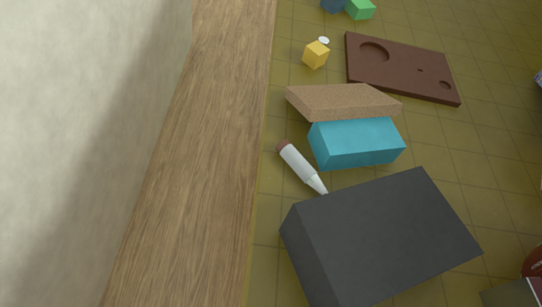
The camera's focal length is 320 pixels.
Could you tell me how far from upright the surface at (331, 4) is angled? 1°
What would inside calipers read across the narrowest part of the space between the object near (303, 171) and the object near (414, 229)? 0.3 in
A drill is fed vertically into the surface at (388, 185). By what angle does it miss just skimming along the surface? 90°
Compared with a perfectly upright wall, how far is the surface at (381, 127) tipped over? 90°
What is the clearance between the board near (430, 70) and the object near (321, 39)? 1.1 in
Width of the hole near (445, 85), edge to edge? 0.8 in
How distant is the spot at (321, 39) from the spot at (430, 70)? 7.3 in
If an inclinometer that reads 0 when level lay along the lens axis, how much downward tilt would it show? 54°
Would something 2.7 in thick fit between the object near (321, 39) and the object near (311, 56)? no
